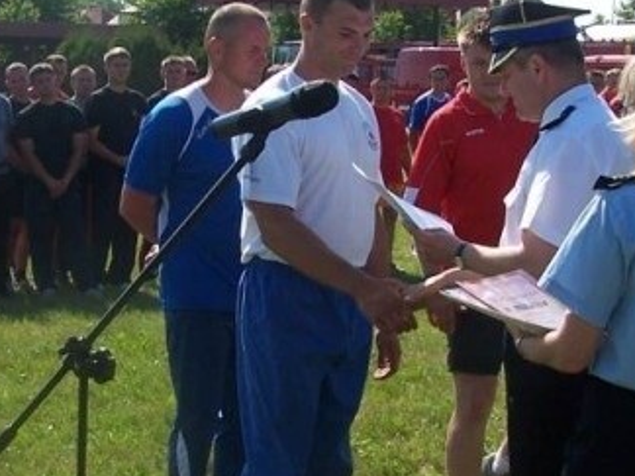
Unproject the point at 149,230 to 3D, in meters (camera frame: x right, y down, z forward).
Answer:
(-0.61, -0.03, 6.16)

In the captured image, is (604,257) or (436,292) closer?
(604,257)

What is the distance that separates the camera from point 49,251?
1398 cm

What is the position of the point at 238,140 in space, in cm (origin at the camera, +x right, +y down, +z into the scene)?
(-25, -30, 529)

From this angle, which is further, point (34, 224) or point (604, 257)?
point (34, 224)

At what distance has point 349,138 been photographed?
5172mm

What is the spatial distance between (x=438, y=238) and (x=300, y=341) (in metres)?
0.83

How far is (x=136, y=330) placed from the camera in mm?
11594

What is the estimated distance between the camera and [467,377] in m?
6.23

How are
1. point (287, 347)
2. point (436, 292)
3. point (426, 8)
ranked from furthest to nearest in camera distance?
point (426, 8)
point (287, 347)
point (436, 292)

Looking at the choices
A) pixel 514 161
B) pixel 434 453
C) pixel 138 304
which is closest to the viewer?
pixel 514 161

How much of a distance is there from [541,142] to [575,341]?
0.98 meters

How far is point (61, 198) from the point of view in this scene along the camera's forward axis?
1369cm

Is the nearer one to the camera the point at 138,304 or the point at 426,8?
the point at 138,304

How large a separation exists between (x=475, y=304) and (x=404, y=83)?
30551mm

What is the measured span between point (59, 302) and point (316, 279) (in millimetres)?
8492

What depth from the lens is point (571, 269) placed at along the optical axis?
12.0 feet

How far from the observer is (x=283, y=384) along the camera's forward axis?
16.9 feet

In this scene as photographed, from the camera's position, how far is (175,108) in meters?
6.10

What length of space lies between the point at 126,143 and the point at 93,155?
0.30 metres

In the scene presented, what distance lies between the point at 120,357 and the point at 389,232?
502 cm

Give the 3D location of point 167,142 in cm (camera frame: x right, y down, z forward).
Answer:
(-54, -35, 611)

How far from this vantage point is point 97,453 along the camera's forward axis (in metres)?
8.04
